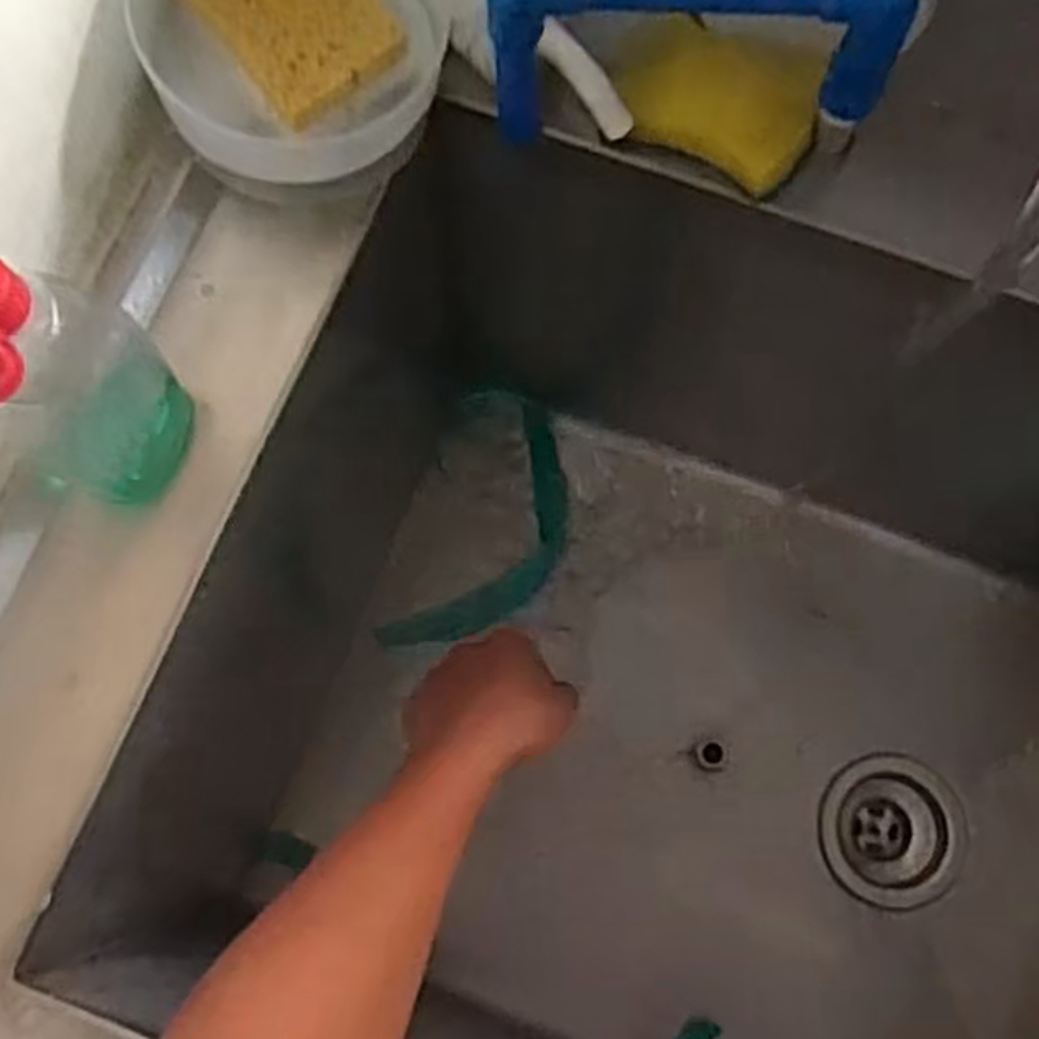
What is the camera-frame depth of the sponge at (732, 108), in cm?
54.2
